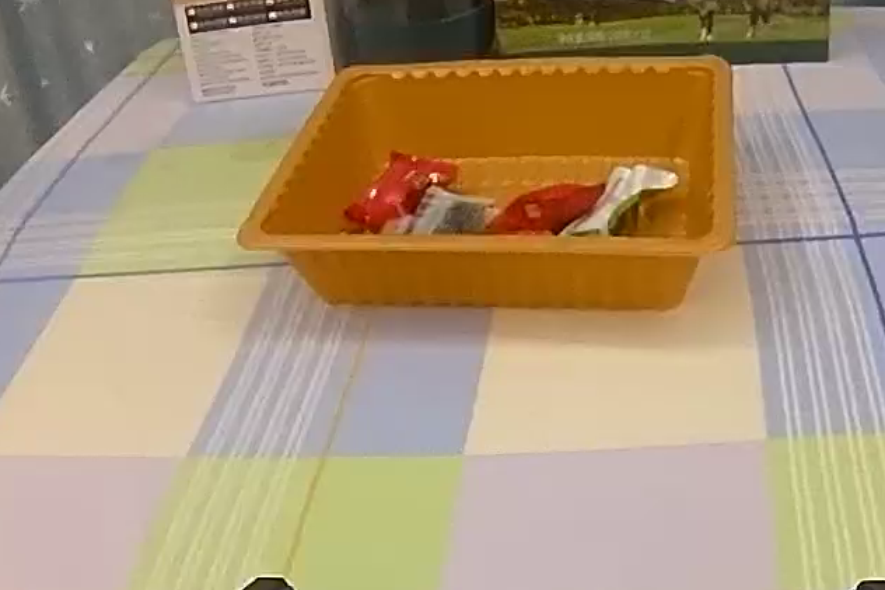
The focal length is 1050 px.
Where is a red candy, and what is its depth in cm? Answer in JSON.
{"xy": [406, 177], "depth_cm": 65.9}
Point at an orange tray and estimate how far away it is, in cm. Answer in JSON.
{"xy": [516, 125], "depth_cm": 71.1}
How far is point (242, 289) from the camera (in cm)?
63.9
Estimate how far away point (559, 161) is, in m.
0.71
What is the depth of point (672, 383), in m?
0.54
